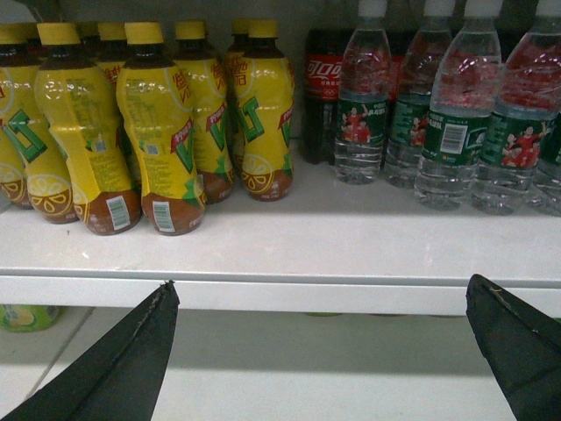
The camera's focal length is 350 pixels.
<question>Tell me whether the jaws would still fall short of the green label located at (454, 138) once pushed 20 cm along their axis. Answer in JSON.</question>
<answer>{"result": true}</answer>
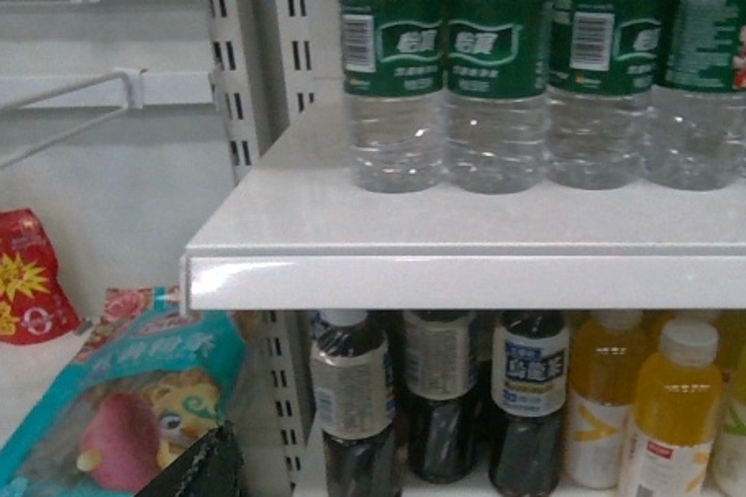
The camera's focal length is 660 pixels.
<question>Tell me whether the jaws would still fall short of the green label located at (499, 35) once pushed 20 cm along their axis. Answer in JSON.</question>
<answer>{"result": true}</answer>
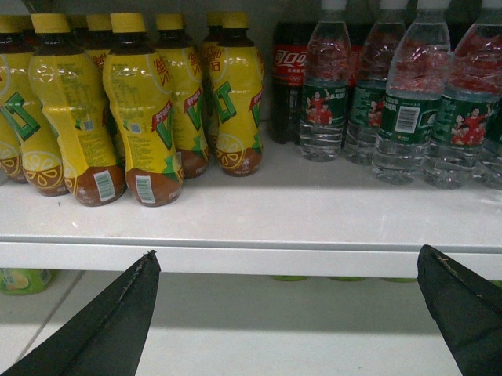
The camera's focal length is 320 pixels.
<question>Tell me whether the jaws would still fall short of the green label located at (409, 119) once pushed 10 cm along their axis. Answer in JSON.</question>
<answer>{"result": true}</answer>
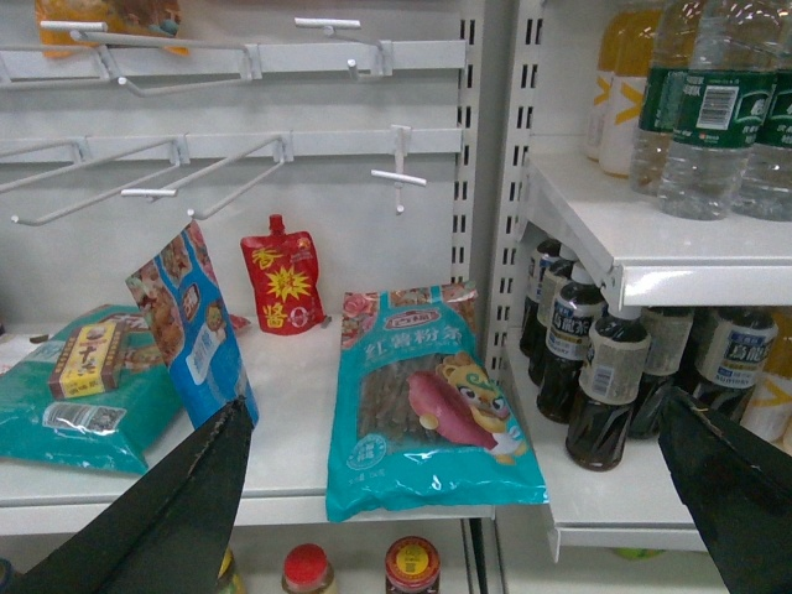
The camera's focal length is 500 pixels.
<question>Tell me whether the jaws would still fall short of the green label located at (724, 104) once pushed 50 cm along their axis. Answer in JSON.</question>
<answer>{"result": false}</answer>
